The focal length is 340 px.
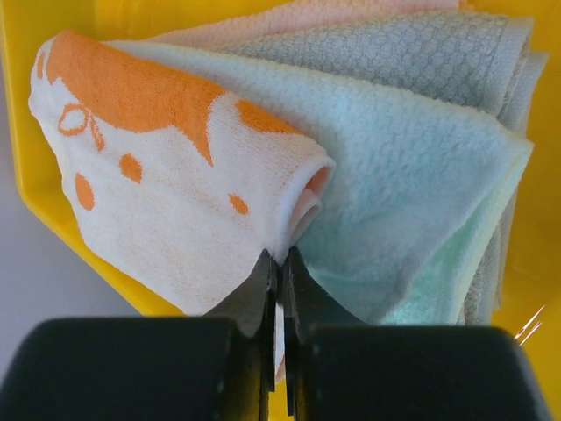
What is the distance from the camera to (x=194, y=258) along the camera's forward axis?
0.563 feet

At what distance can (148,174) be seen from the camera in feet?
0.56

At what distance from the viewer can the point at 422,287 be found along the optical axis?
122 millimetres

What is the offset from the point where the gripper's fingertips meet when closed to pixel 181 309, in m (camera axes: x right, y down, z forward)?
(-0.056, 0.035, 0.041)

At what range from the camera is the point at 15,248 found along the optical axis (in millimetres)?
288

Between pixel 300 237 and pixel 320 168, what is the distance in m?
0.03

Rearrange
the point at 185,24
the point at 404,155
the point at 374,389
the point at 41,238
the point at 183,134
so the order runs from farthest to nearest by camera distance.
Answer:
the point at 41,238
the point at 185,24
the point at 183,134
the point at 404,155
the point at 374,389

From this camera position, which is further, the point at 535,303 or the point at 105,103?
the point at 105,103

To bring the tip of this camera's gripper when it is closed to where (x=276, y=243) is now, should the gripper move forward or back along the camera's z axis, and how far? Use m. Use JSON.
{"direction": "back", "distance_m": 0.026}

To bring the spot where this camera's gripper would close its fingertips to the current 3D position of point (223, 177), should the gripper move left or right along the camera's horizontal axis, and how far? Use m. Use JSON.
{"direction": "left", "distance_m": 0.022}

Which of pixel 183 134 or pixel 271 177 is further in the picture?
pixel 183 134

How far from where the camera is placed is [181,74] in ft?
0.46

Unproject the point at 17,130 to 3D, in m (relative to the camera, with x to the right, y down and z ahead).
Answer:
(-0.200, -0.061, 0.254)

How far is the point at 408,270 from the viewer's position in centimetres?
11.6

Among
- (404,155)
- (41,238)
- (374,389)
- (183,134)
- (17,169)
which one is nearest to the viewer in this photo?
(374,389)

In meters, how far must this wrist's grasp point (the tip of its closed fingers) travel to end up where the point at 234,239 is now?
0.02

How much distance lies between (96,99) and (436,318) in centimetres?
18.6

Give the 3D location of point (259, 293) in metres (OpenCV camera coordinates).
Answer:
(-0.007, 0.022, 0.093)

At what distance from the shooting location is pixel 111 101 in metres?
0.17

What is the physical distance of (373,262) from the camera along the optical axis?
12.3cm

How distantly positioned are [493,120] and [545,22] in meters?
0.06

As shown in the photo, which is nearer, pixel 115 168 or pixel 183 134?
pixel 183 134

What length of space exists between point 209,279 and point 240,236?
0.125ft

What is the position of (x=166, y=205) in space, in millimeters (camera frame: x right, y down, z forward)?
(-59, -3, 172)

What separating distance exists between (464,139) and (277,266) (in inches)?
2.82

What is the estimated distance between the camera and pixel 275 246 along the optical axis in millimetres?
124
